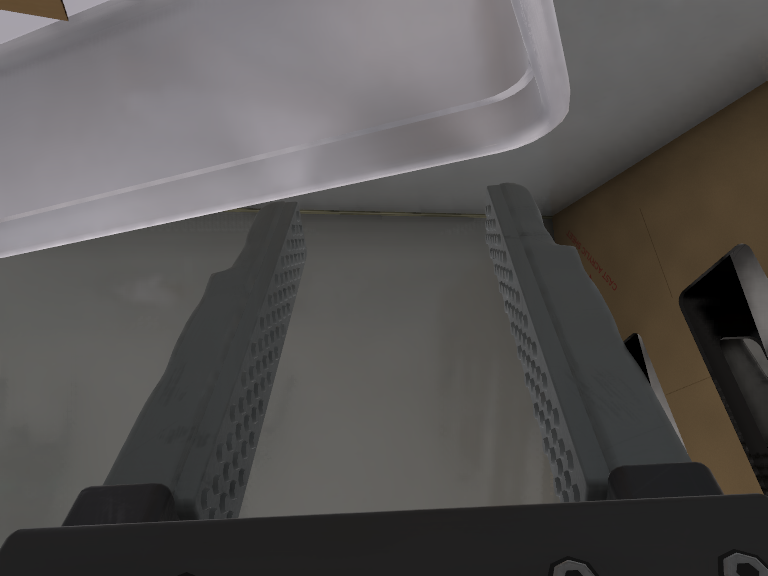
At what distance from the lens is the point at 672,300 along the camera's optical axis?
38.8 centimetres

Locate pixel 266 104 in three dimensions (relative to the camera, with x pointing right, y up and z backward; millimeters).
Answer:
(-39, 61, -201)

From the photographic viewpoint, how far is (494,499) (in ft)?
1.53

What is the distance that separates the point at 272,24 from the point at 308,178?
0.06m

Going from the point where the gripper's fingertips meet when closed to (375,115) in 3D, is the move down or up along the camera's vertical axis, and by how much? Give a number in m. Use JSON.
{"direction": "up", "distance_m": 0.034}

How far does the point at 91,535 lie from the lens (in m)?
0.06

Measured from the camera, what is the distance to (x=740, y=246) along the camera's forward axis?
365mm

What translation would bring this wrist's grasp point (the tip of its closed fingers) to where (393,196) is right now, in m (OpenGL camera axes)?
(0.005, 0.051, -0.291)

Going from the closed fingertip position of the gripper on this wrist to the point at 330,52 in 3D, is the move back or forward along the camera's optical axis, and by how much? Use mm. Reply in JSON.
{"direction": "forward", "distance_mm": 27}

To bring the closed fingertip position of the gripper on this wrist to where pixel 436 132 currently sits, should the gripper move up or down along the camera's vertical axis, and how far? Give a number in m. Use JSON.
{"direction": "up", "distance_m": 0.027}

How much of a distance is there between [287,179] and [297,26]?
53mm

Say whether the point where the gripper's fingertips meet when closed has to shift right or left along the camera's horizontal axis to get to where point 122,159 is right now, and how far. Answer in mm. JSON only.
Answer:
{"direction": "left", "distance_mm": 100}

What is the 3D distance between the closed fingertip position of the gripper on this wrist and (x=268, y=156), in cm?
5.7

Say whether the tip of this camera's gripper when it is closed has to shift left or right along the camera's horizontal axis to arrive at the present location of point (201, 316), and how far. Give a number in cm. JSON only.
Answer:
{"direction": "left", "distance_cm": 3.8}

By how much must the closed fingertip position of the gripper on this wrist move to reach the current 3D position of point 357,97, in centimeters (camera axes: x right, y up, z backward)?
(-1.1, 4.1, -2.0)

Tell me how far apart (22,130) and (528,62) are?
20.8 centimetres

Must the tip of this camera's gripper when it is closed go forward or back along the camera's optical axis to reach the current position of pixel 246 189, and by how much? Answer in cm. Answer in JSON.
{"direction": "forward", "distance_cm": 3.3}

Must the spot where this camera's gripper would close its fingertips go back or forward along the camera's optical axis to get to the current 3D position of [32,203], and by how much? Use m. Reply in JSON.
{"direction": "forward", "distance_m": 0.070}

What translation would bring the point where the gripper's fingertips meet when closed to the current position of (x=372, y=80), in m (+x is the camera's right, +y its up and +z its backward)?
(-0.006, 0.046, -0.019)

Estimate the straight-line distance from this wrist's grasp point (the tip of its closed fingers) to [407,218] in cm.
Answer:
33.5
